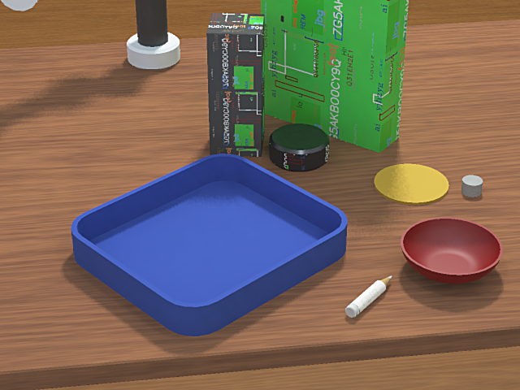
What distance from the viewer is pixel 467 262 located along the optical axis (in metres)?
1.417

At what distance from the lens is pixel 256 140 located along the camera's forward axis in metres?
1.627

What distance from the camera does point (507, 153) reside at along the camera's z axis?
5.408ft

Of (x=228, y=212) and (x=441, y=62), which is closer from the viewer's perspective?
(x=228, y=212)

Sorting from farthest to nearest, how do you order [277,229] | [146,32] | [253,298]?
[146,32]
[277,229]
[253,298]

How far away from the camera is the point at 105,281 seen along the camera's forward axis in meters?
1.383

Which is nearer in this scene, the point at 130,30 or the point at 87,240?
the point at 87,240

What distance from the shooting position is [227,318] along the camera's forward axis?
131.3 cm

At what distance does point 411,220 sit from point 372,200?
6.8 centimetres

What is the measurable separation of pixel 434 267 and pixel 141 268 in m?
0.357

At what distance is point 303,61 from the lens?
1.659 m

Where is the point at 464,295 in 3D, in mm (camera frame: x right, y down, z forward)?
(242, 119, 1366)

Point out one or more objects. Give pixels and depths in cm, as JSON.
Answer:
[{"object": "box", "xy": [236, 83], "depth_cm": 158.1}, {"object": "can", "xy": [299, 147], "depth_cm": 159.4}]

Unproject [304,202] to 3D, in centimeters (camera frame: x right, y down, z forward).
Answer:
(5.7, 1.0, 148.6)

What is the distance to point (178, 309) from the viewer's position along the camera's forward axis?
4.219 feet

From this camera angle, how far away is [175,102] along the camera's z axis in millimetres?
1783

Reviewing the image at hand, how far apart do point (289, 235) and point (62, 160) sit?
0.372 meters

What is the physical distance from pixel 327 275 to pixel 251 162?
22.4 centimetres
